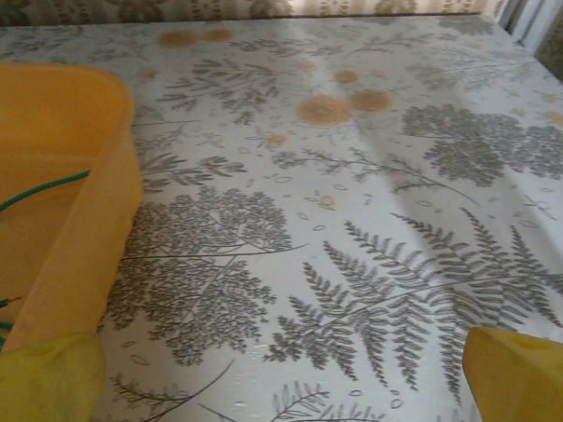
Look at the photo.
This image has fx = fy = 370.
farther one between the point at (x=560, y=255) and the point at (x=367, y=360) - The point at (x=560, y=255).
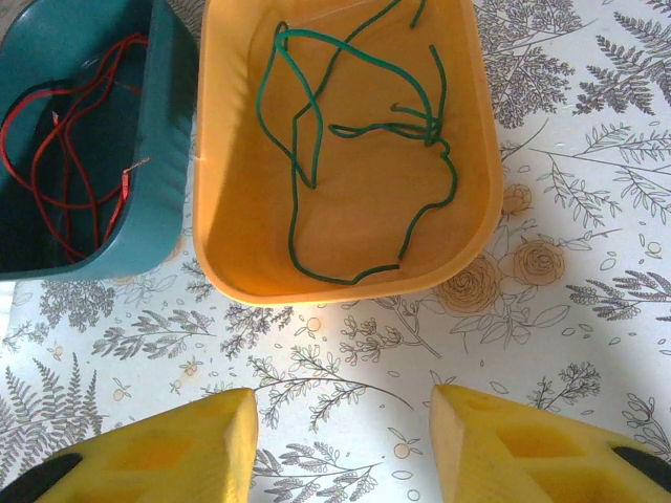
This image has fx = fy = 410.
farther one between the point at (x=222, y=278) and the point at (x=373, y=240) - The point at (x=373, y=240).
